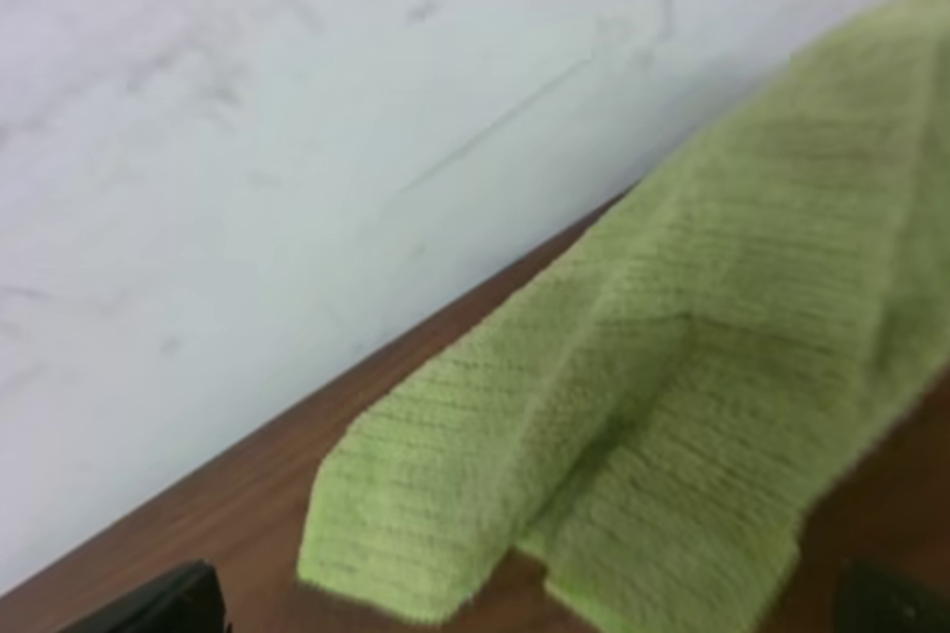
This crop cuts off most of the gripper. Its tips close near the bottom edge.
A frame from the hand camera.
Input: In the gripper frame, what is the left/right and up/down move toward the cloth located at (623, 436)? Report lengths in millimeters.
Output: Right 27 mm, down 20 mm.
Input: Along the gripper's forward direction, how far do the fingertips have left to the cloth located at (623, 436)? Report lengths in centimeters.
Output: Approx. 8 cm.
